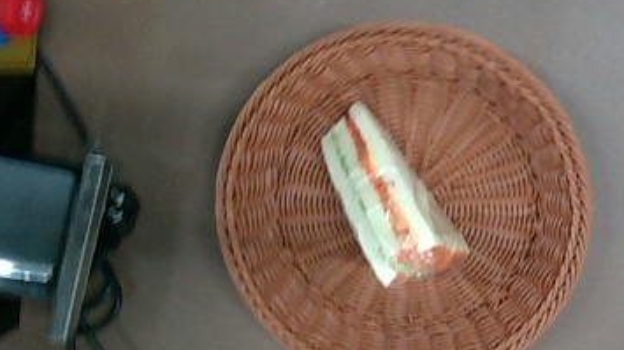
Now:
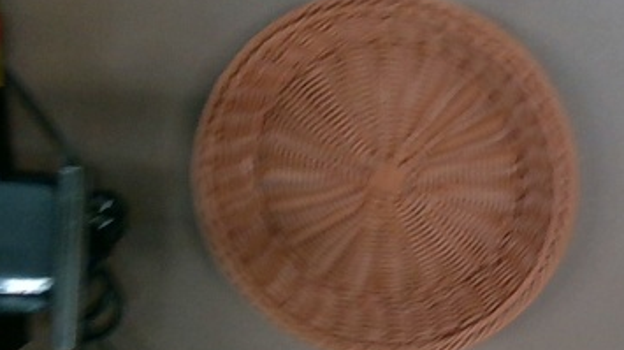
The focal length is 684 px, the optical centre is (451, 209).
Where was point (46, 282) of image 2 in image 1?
[51, 268]
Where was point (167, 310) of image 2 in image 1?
[164, 312]
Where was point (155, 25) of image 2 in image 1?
[196, 29]
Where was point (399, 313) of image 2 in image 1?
[399, 340]
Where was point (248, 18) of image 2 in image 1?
[289, 34]
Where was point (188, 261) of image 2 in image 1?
[193, 264]
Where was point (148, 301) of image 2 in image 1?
[146, 301]
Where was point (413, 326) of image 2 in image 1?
out of view
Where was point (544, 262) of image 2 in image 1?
[549, 305]
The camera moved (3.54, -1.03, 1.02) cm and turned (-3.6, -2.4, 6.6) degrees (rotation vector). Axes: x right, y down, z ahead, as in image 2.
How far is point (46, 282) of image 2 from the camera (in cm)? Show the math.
Match in image 1: (51, 268)
Lens distortion: small
Without the rotation = (51, 268) rotated by (3.6, 2.4, -6.6) degrees = (97, 267)
Parallax in x = 97 - 46 = 51 px
Pixels from centre = 97 - 451 = -354 px
Depth = (focal length * move right - pixels from centre * move ahead) / parallax = (684 * 3.54 - (-354) * 1.02) / 51 = (2421.36 - (-361.08)) / 51 = 2782.44 / 51 = 54.6 cm
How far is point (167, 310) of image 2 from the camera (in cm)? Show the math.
Match in image 1: (164, 312)
Lens distortion: small
Without the rotation = (164, 312) rotated by (3.6, 2.4, -6.6) degrees = (210, 297)
Parallax in x = 210 - 167 = 43 px
Pixels from centre = 210 - 451 = -241 px
Depth = (focal length * move right - pixels from centre * move ahead) / parallax = (684 * 3.54 - (-241) * 1.02) / 43 = (2421.36 - (-245.82)) / 43 = 2667.18 / 43 = 62.0 cm
